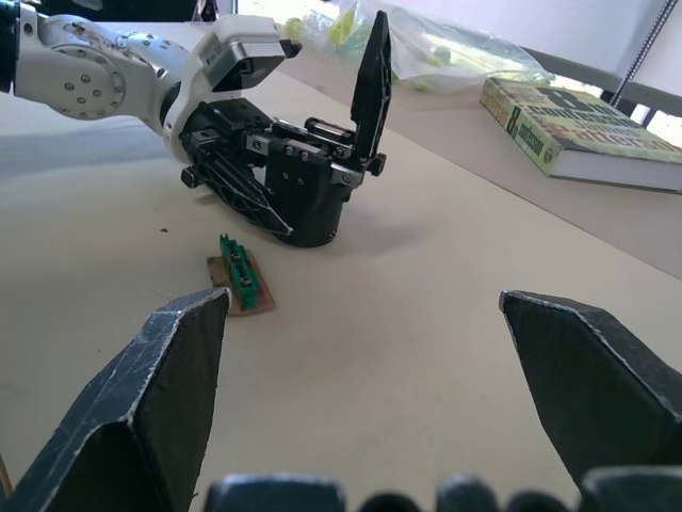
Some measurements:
Does point (563, 408) appear deeper in the image than point (391, 357)?
A. Yes B. No
Answer: B
Does point (296, 337) appear deeper in the image than point (258, 148)?
A. Yes B. No
Answer: B
Does point (327, 177) appear deeper in the image than point (176, 69)?
A. Yes B. No
Answer: B
Tell me if point (30, 89) is beyond 50 centimeters from the camera.
A. Yes B. No
Answer: B
